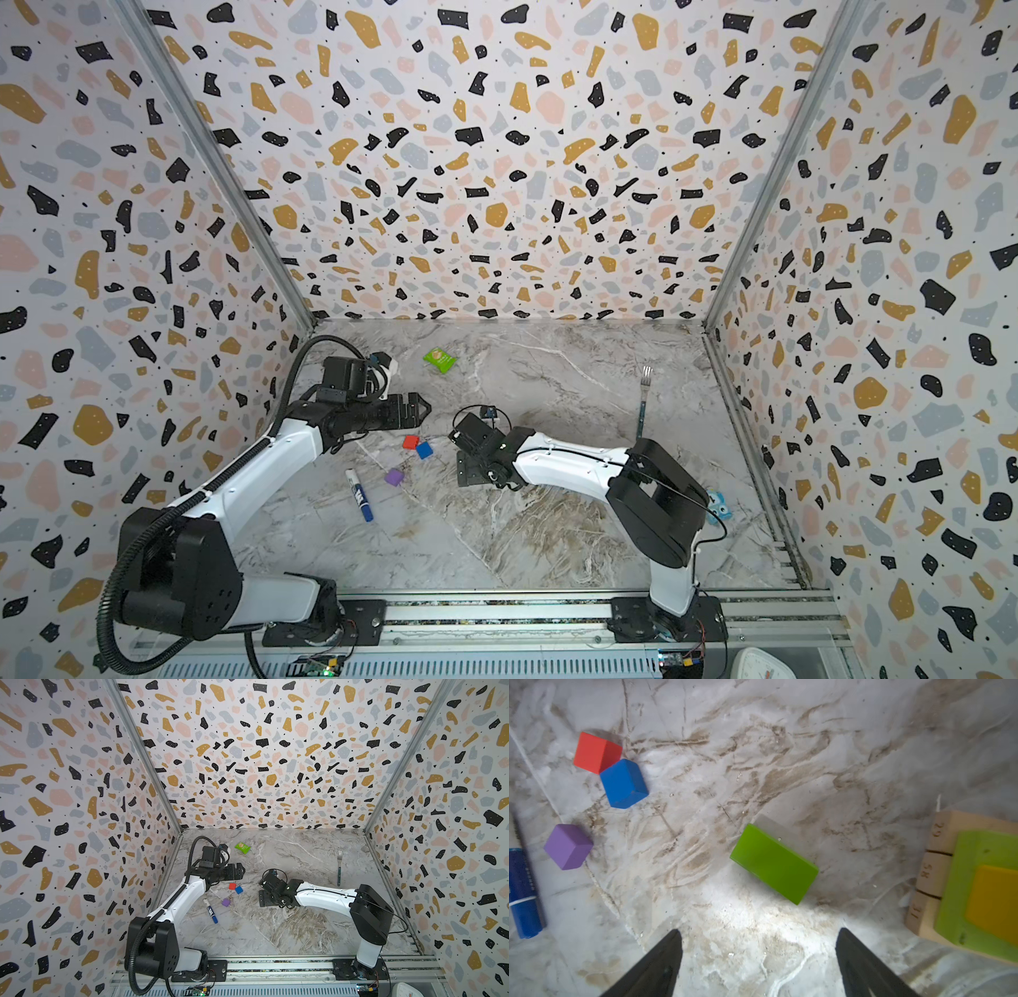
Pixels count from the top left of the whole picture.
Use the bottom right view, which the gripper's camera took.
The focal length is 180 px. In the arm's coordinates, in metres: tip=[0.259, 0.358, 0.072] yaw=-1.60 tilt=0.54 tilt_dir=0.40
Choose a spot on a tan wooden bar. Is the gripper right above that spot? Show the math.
Tan wooden bar: pixel (934, 871)
Where the gripper would land: (772, 903)
Offset right in the image ≈ 0.104 m
Offset up in the image ≈ 0.030 m
Image right, in the arm's axes = (cos(yaw), sin(yaw)) = (cos(-1.60), sin(-1.60)) = (-0.029, -1.000)
Image up, in the arm's axes = (-sin(yaw), cos(yaw)) = (1.000, -0.029)
Move = offset right · image right + offset up · image up = 0.104 · (-0.029, -1.000) + 0.030 · (1.000, -0.029) = (0.027, -0.105) m
New position = tip + move = (0.259, 0.358) + (0.027, -0.105) = (0.286, 0.253) m
Distance to move = √(0.027² + (-0.105)²) = 0.108 m
Lined up (within 0.02 m)? 0.108 ≥ 0.02, so no
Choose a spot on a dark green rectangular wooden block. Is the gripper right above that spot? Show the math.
Dark green rectangular wooden block: pixel (775, 863)
Where the gripper would land: (772, 903)
Offset right in the image ≈ 0.004 m
Offset up in the image ≈ 0.032 m
Image right, in the arm's axes = (cos(yaw), sin(yaw)) = (cos(-1.60), sin(-1.60)) = (-0.029, -1.000)
Image up, in the arm's axes = (-sin(yaw), cos(yaw)) = (1.000, -0.029)
Move = offset right · image right + offset up · image up = 0.004 · (-0.029, -1.000) + 0.032 · (1.000, -0.029) = (0.032, -0.005) m
New position = tip + move = (0.259, 0.358) + (0.032, -0.005) = (0.291, 0.353) m
Distance to move = √(0.032² + (-0.005)²) = 0.032 m
Lined up (within 0.02 m)? 0.032 ≥ 0.02, so no
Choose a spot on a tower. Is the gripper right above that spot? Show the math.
Tower: pixel (963, 888)
Where the gripper would land: (772, 903)
Offset right in the image ≈ 0.109 m
Offset up in the image ≈ 0.023 m
Image right, in the arm's axes = (cos(yaw), sin(yaw)) = (cos(-1.60), sin(-1.60)) = (-0.029, -1.000)
Image up, in the arm's axes = (-sin(yaw), cos(yaw)) = (1.000, -0.029)
Move = offset right · image right + offset up · image up = 0.109 · (-0.029, -1.000) + 0.023 · (1.000, -0.029) = (0.020, -0.110) m
New position = tip + move = (0.259, 0.358) + (0.020, -0.110) = (0.279, 0.248) m
Distance to move = √(0.020² + (-0.110)²) = 0.112 m
Lined up (within 0.02 m)? 0.112 ≥ 0.02, so no
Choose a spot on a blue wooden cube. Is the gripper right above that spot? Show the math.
Blue wooden cube: pixel (623, 783)
Where the gripper would land: (772, 903)
Offset right in the image ≈ -0.126 m
Offset up in the image ≈ 0.093 m
Image right, in the arm's axes = (cos(yaw), sin(yaw)) = (cos(-1.60), sin(-1.60)) = (-0.029, -1.000)
Image up, in the arm's axes = (-sin(yaw), cos(yaw)) = (1.000, -0.029)
Move = offset right · image right + offset up · image up = -0.126 · (-0.029, -1.000) + 0.093 · (1.000, -0.029) = (0.097, 0.123) m
New position = tip + move = (0.259, 0.358) + (0.097, 0.123) = (0.356, 0.481) m
Distance to move = √(0.097² + 0.123²) = 0.157 m
Lined up (within 0.02 m)? 0.157 ≥ 0.02, so no
